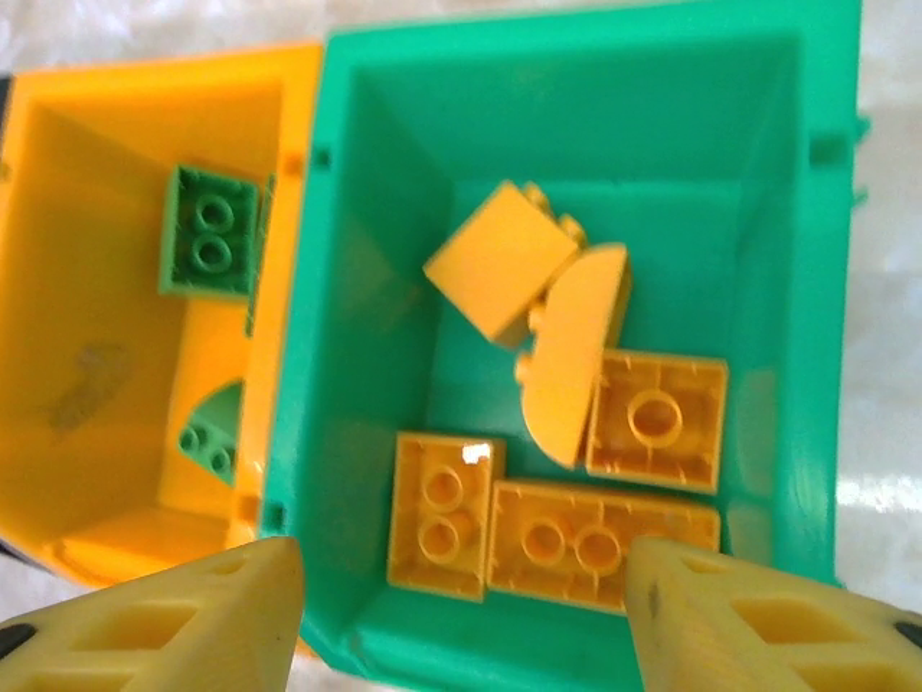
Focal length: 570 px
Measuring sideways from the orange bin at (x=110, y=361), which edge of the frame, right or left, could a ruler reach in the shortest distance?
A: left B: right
A
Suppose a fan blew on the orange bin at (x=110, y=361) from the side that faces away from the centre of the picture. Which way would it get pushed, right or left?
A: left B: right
B
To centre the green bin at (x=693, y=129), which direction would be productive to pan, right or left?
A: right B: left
A
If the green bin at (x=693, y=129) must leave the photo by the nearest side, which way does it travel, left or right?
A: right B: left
A
